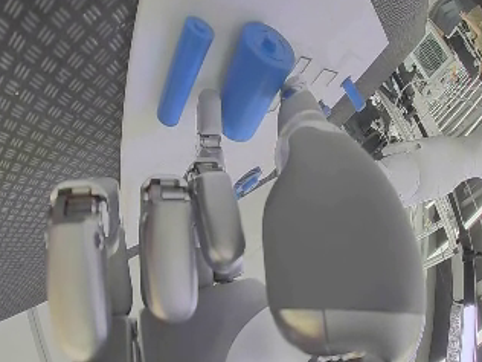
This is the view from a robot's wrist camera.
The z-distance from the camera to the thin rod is 9 cm.
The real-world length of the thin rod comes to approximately 5 cm.
